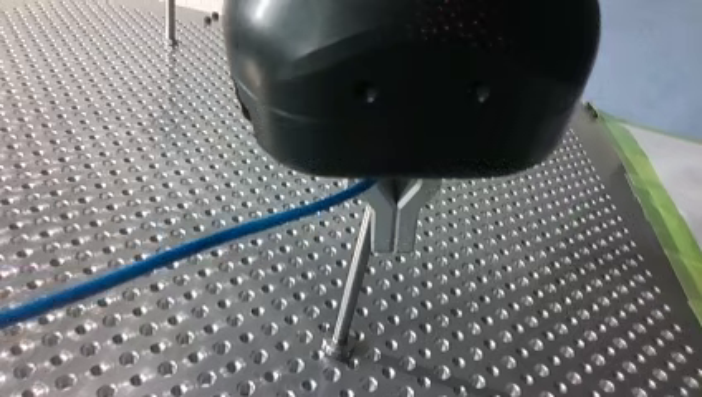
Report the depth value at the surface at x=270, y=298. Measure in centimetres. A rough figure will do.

Somewhere near 30 centimetres.

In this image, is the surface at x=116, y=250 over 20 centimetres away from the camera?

Yes.

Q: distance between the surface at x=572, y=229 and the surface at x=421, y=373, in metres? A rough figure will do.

They're about 0.23 metres apart.

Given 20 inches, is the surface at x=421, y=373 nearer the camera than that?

Yes.

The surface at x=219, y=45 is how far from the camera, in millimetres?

Its depth is about 645 millimetres.

